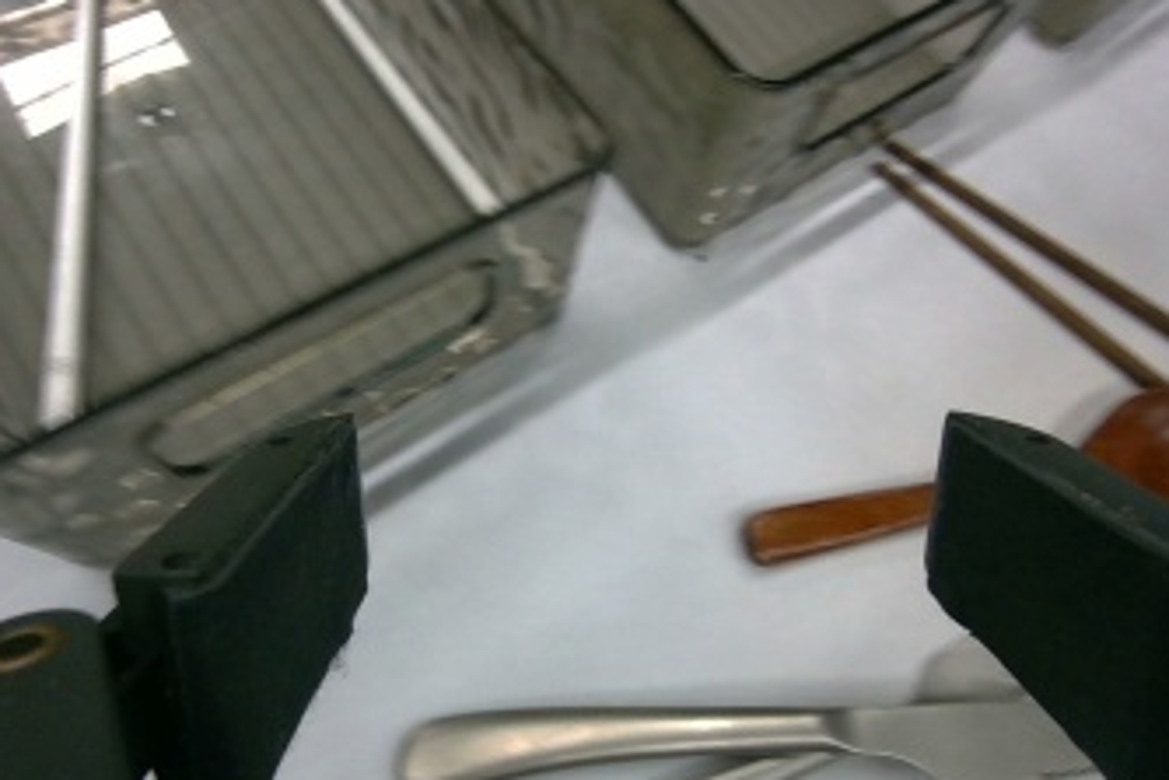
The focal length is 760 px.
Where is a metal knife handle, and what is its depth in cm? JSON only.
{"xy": [470, 750], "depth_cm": 18.8}
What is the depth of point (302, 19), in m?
0.261
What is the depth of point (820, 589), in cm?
21.7
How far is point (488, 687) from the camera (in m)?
0.195
